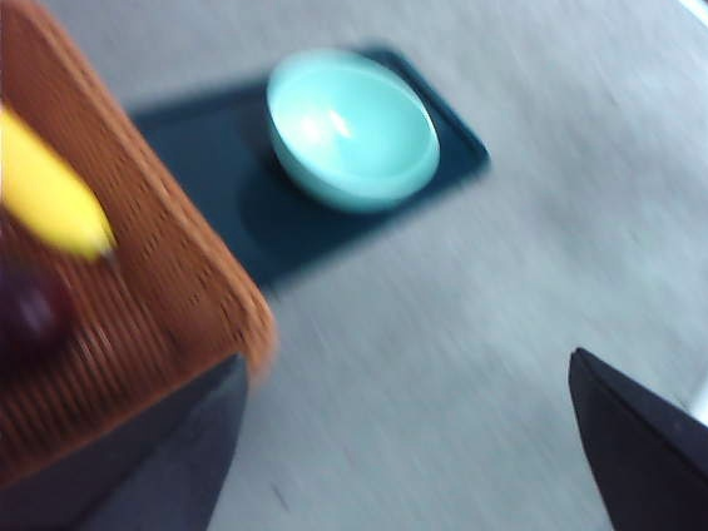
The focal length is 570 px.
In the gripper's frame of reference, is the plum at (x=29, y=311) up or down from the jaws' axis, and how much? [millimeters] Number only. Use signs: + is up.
-47
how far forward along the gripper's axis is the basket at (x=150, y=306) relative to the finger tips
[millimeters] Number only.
179
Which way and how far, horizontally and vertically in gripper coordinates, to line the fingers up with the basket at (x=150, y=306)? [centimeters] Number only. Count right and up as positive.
[-14.6, -8.0]
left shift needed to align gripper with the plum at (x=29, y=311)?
Yes
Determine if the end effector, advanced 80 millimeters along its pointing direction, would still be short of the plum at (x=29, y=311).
Yes
